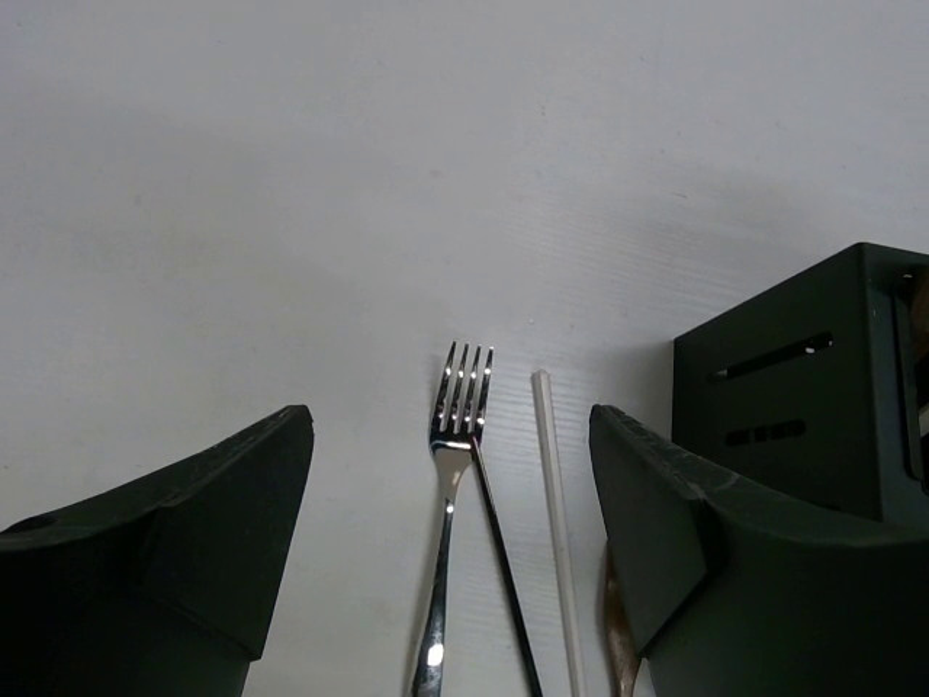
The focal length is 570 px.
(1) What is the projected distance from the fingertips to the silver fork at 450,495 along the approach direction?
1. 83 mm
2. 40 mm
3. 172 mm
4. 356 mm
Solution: 2.
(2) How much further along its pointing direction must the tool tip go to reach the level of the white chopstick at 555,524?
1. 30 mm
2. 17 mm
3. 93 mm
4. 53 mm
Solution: 1.
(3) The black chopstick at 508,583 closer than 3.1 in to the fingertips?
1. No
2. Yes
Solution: 1.
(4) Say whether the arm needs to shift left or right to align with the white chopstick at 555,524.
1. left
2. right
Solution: 2.
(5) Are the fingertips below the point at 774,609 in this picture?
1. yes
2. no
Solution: 2.
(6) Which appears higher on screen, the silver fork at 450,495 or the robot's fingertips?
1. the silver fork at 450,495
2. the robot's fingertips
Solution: 2.
